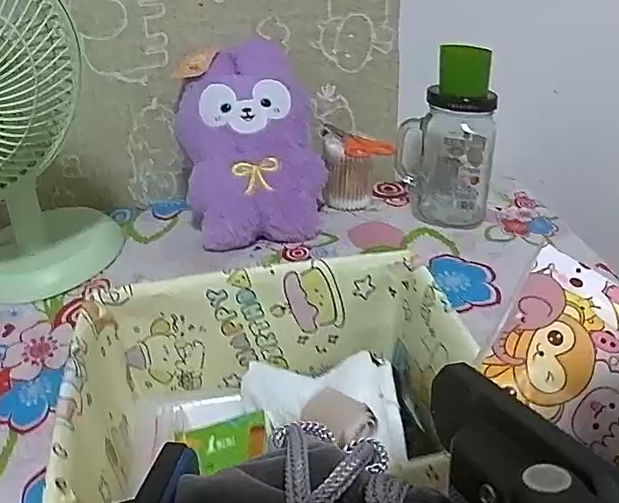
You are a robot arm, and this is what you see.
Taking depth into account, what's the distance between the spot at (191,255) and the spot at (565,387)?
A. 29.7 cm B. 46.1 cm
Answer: B
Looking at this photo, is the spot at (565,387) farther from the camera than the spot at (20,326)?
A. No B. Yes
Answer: A
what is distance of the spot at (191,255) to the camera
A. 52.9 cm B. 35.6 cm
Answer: A
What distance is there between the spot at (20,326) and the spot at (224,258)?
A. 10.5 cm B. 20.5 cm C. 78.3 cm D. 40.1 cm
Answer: B
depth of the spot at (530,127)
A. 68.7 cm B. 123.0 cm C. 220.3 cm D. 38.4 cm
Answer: A
